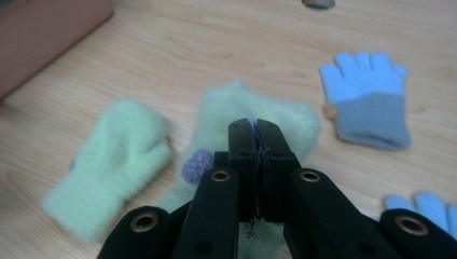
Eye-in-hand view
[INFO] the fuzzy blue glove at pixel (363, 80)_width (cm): 7.1
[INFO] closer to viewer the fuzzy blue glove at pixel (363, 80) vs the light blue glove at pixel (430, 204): light blue glove
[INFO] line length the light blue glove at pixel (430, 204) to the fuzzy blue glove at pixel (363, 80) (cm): 12.7
